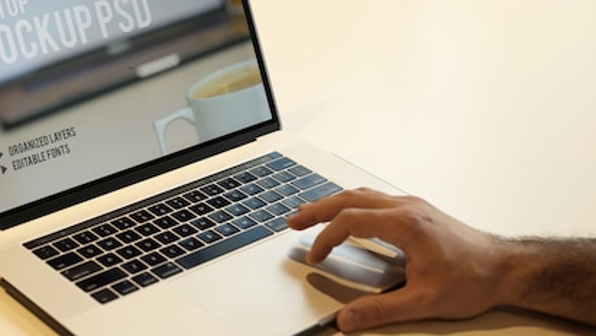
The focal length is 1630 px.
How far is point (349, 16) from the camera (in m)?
1.870
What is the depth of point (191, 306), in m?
1.288
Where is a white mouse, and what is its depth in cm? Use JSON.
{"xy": [358, 262], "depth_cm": 134.4}
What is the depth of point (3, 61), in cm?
139.0
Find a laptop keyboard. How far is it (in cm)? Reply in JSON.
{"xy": [182, 228], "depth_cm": 138.2}
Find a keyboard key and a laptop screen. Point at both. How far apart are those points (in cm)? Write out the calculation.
Keyboard key: at (223, 246), depth ~ 135.8 cm
Laptop screen: at (77, 49), depth ~ 143.3 cm
Difference in the image plane ~ 21.1 cm
Depth difference = 143.3 - 135.8 = 7.5 cm
Total distance = sqrt(difference in the image plane**2 + depth difference**2) = sqrt(21.1**2 + 7.5**2) = 22.4 cm
